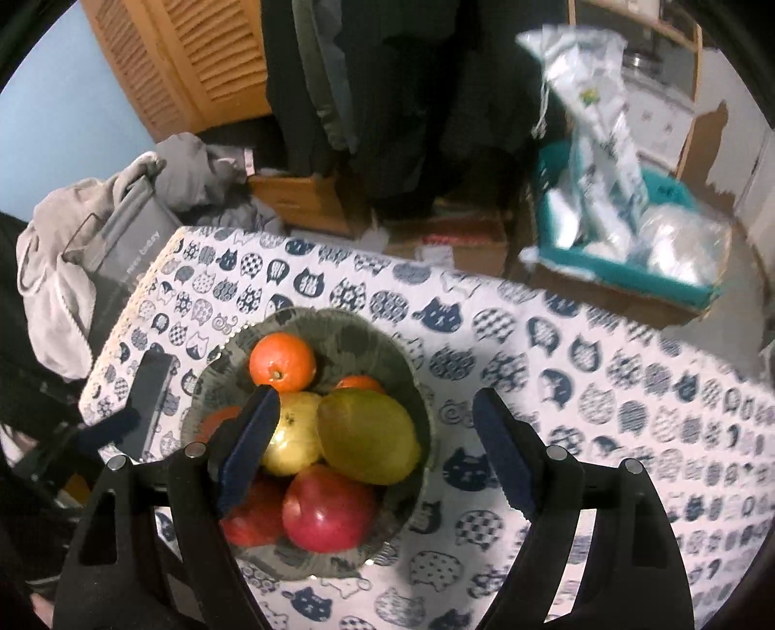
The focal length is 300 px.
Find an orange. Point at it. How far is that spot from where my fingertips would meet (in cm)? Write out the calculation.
Where the fingertips would meet: pixel (377, 396), depth ~ 12.9 cm
Orange: pixel (281, 359), depth ~ 25.0 cm
Forward = object depth - fingertip depth = 25.0 - 12.9 = 12.1 cm
Right of the fingertips ~ -8.2 cm
Down from the fingertips ~ 0.4 cm
Distance = sqrt(forward**2 + right**2 + down**2) = sqrt(12.1**2 + (-8.2)**2 + 0.4**2) = 14.6 cm
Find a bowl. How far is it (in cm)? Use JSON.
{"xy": [345, 344], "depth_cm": 29.9}
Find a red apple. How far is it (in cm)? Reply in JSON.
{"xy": [329, 510], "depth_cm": 16.4}
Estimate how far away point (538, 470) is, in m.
0.07
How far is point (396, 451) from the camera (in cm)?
17.4
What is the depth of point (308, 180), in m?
0.70
